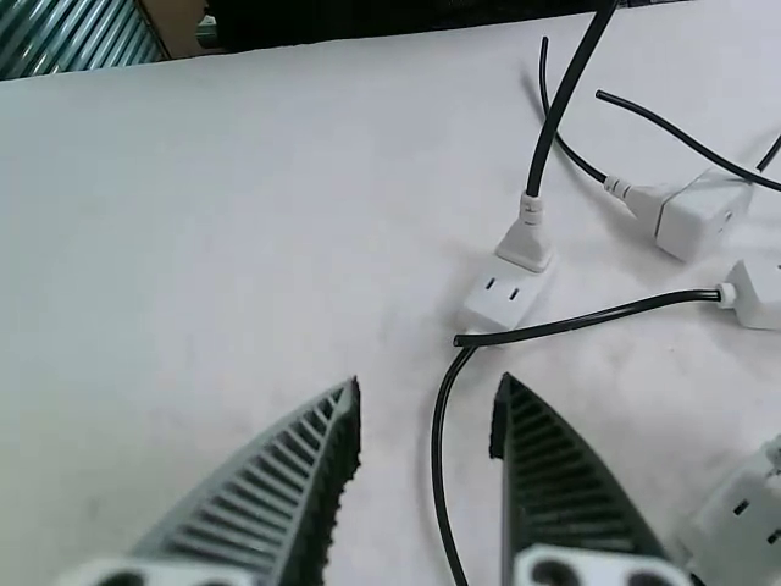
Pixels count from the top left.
the white two-prong plug near x=516, y=274 - width - 2.5 cm
the white two-prong plug near x=516, y=274 longest dimension - 4.9 cm
